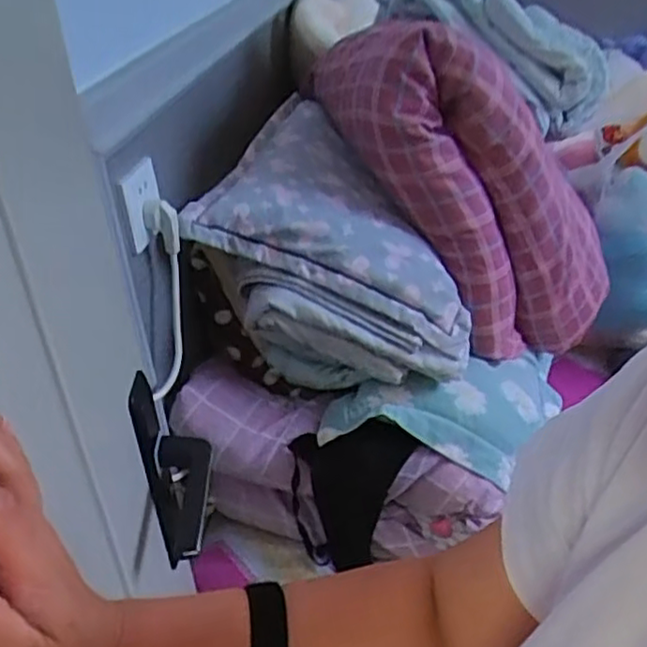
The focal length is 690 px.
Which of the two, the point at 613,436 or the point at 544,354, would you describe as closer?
the point at 613,436

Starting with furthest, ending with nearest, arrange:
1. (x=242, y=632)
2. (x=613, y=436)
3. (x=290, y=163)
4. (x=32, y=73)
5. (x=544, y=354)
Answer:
(x=544, y=354), (x=290, y=163), (x=32, y=73), (x=242, y=632), (x=613, y=436)

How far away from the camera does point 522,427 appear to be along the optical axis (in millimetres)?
906

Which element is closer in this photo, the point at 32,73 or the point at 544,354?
the point at 32,73

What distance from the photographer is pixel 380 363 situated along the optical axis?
0.861 meters

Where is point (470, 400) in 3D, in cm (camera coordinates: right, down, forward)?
(19.0, 10.0, 89.2)

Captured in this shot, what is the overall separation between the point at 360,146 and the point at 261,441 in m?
0.412

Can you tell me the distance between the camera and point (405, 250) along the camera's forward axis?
2.899ft

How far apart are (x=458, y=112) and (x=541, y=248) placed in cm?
22.5

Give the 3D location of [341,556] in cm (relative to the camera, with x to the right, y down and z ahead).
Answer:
(2.4, 31.0, 91.7)

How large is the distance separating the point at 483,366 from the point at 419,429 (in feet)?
0.543

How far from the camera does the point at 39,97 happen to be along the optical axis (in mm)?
679

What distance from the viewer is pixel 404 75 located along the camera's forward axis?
83.7 centimetres

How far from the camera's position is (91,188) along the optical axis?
70.1 cm

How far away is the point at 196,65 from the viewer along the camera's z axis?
0.936 metres

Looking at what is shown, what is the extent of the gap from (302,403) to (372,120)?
1.276ft

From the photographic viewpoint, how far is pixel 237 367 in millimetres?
1008

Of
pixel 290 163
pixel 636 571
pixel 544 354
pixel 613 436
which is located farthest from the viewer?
pixel 544 354

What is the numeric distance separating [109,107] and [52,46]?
16.2 cm

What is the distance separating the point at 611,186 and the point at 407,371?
0.549m

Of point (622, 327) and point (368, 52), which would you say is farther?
point (622, 327)

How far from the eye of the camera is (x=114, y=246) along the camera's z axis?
2.496 ft

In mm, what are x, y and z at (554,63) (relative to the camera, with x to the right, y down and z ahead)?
(344, -388, 1028)
